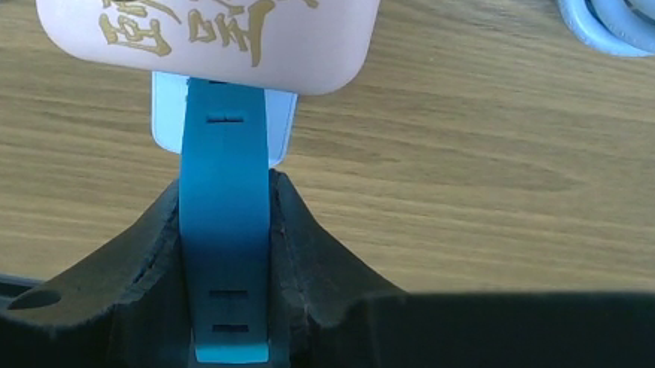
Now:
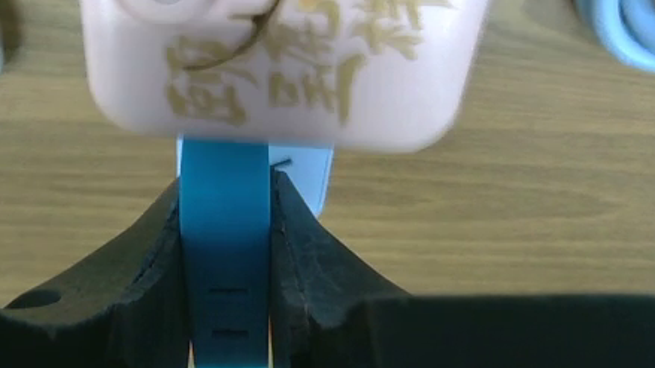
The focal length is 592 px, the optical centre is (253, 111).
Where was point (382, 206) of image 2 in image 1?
[351, 161]
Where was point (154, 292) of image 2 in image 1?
on the gripper
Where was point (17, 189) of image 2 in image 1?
[13, 113]
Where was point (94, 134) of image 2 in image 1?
[84, 67]
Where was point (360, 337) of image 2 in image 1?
on the gripper
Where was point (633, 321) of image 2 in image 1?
on the gripper
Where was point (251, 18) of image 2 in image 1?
out of view
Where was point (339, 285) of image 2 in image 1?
on the gripper
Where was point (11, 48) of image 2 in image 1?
out of view
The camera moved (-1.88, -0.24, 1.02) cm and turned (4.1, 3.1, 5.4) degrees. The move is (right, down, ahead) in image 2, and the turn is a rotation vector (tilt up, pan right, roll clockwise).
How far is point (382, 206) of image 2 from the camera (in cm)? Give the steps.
Same point in image 1: (351, 161)
Lens distortion: small
Corrected for the turn = (351, 161) rotated by (-4.1, -3.1, -5.4) degrees = (325, 195)
Shift in x = 325 - 382 = -57 px
Pixels from centre = 325 - 253 = 72 px
Depth = (focal length · move right - pixels from centre · move ahead) / shift = (592 · (-1.88) - 72 · 1.02) / (-57) = (-1112.96 - 73.44) / (-57) = -1186.4 / (-57) = 20.8 cm
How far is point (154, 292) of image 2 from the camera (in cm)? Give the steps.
Same point in image 1: it moves with the camera, so can't triangulate
Depth by eye ≈ 8.7 cm
